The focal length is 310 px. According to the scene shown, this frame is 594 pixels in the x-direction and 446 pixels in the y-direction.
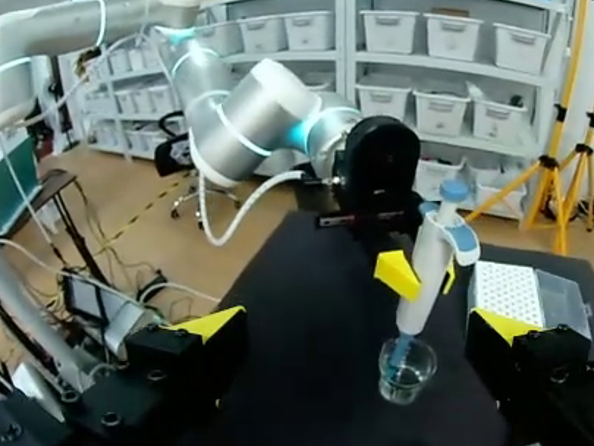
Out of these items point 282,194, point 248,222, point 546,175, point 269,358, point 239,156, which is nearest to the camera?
point 239,156

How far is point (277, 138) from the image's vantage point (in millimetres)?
390

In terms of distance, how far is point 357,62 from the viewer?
1.510m

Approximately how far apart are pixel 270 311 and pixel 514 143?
1.594 metres

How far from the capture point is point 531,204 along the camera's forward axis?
140.4cm

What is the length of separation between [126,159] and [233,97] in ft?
10.997

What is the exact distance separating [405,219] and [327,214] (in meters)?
0.073

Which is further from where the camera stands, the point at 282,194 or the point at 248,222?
the point at 282,194

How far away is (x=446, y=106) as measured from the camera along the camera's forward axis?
1341 millimetres

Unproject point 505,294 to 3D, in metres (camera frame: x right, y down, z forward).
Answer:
(0.292, 0.109, 0.363)

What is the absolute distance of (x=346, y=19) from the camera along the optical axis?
135.2 centimetres

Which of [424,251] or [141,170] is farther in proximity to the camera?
[141,170]

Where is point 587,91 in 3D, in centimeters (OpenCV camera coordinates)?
(180.4, -83.5, 117.6)

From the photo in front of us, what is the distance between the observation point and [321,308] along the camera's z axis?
48.5 cm

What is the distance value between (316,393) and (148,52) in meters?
2.729

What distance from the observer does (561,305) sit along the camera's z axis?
0.355 m

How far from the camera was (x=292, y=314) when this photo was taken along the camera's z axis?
0.483m

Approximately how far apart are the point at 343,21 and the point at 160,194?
1.896 meters

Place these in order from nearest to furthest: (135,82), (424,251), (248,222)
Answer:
(424,251)
(248,222)
(135,82)

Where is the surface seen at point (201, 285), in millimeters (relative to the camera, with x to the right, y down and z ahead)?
(-519, 332, 1590)

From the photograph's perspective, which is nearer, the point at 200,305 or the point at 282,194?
the point at 200,305

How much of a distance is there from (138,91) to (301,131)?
2.714 m

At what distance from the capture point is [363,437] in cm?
31.0
